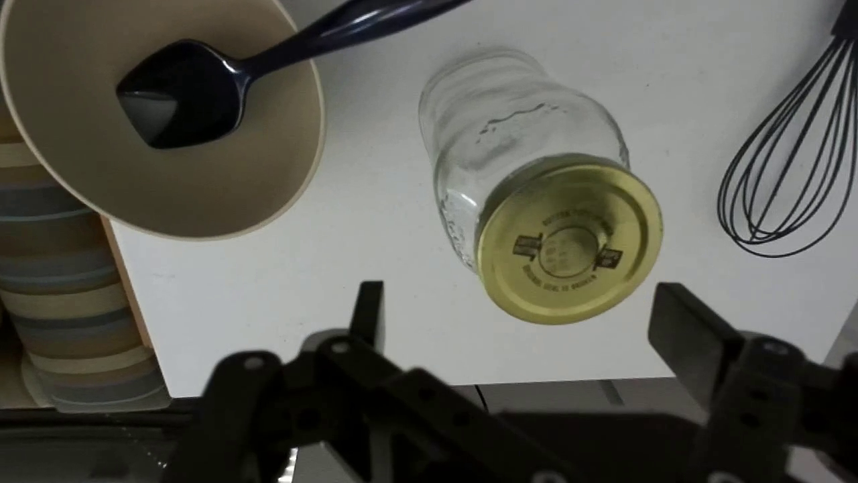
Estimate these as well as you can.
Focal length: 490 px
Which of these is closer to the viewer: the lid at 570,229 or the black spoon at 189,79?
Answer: That would be the lid.
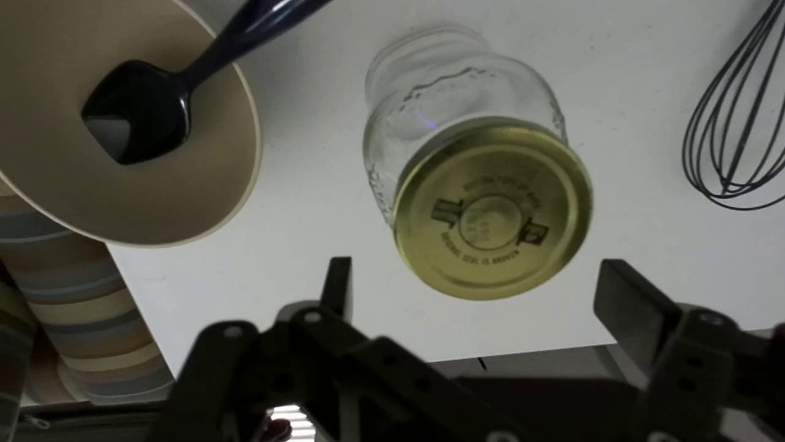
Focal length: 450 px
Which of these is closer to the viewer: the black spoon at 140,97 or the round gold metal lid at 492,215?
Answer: That would be the round gold metal lid.
